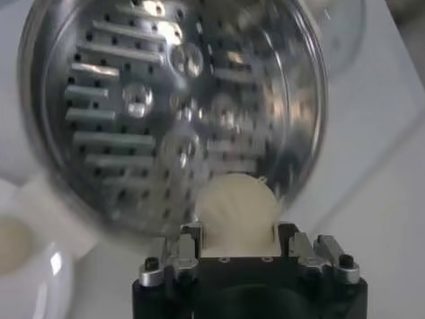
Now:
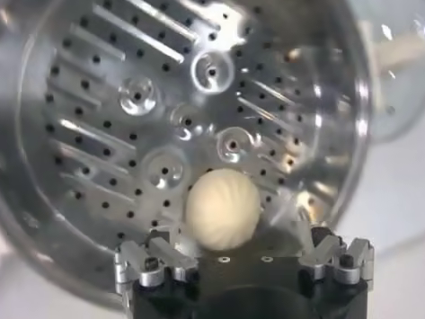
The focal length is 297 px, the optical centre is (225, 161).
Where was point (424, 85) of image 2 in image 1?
[356, 11]
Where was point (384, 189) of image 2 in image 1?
[355, 111]
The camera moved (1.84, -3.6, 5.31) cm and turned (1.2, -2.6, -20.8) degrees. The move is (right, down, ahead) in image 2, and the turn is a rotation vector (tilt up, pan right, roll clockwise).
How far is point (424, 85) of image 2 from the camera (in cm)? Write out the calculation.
Same point in image 1: (356, 11)
Lens distortion: small
With the camera's turn undone = (356, 11) rotated by (-1.2, 2.6, 20.8) degrees = (416, 74)
Disparity in y = 74 - 85 = -11 px
Pixels from centre = 74 - 161 = -87 px
Depth = (focal length × move down - pixels from centre × move ahead) / disparity = (297 × (-3.6) - (-87) × 5.31) / (-11) = (-1069.2 - (-461.97)) / (-11) = -607.23 / (-11) = 55.2 cm
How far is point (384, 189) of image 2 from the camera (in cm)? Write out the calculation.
Same point in image 1: (355, 111)
Lens distortion: small
With the camera's turn undone = (355, 111) rotated by (-1.2, 2.6, 20.8) degrees = (379, 169)
Disparity in y = 169 - 189 = -20 px
Pixels from centre = 169 - 161 = 8 px
Depth = (focal length × move down - pixels from centre × move ahead) / disparity = (297 × (-3.6) - 8 × 5.31) / (-20) = (-1069.2 - 42.48) / (-20) = -1111.68 / (-20) = 55.6 cm
